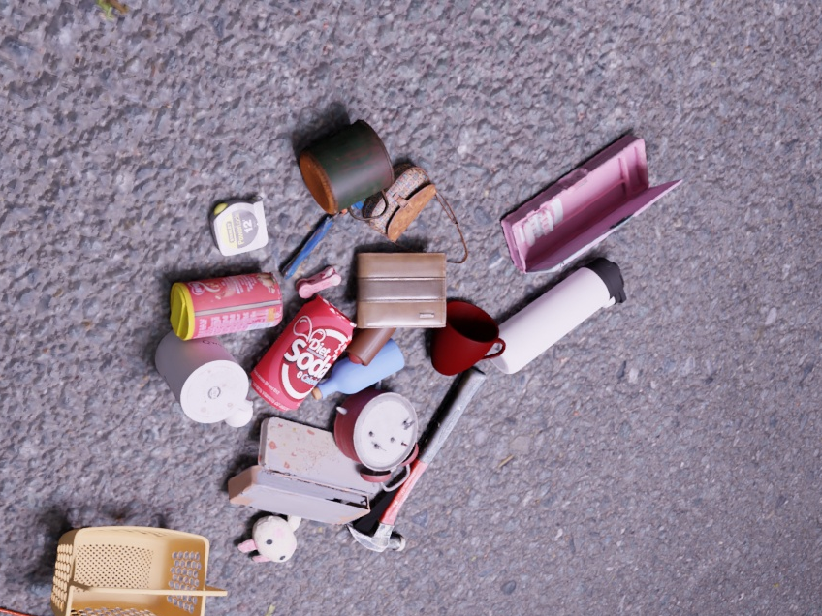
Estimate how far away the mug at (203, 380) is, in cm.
107.0
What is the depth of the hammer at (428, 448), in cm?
134.5
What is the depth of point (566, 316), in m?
1.28
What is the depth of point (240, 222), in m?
1.03
